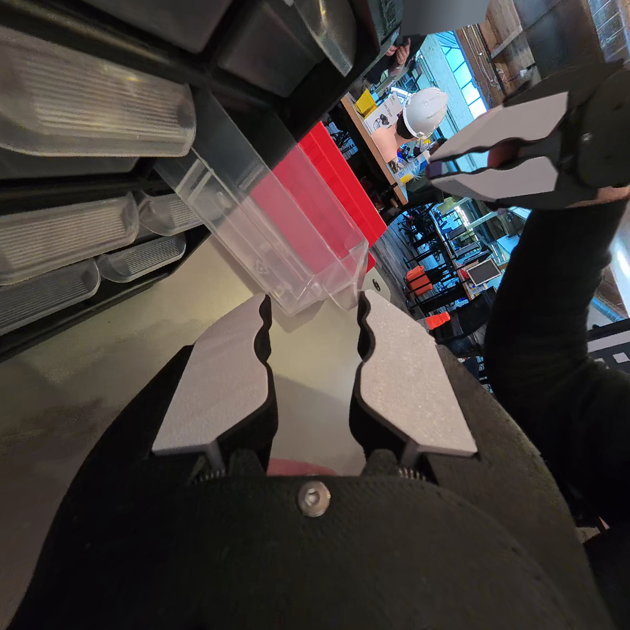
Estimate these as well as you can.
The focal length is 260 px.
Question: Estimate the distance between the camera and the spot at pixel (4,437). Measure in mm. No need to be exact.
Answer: roughly 122 mm

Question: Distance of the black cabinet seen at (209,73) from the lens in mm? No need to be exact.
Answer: roughly 77 mm

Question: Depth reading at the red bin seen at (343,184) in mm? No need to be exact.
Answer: roughly 498 mm

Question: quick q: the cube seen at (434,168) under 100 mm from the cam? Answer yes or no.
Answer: no

